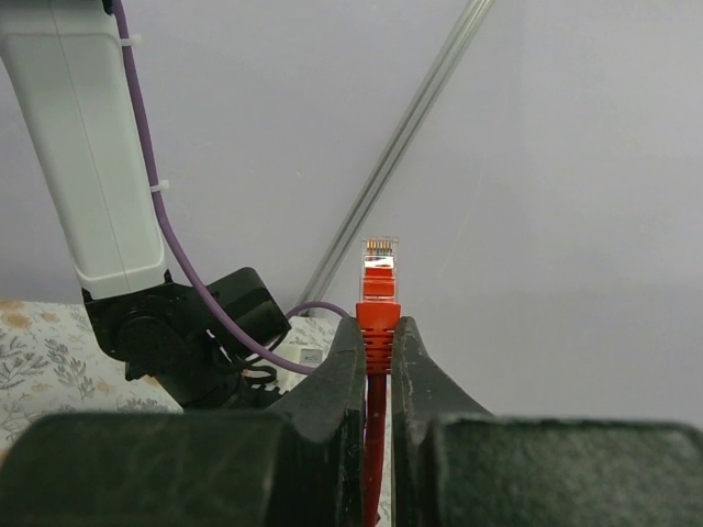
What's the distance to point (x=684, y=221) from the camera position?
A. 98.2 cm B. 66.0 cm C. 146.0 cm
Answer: B
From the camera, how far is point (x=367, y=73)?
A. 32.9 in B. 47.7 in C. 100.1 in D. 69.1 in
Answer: A
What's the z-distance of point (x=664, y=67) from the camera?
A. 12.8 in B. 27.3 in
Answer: B
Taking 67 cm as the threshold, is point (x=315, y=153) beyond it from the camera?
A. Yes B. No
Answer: A
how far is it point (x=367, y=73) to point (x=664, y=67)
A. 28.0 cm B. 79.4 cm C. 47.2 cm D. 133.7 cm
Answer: C
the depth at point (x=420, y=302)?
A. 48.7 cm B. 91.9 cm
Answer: B
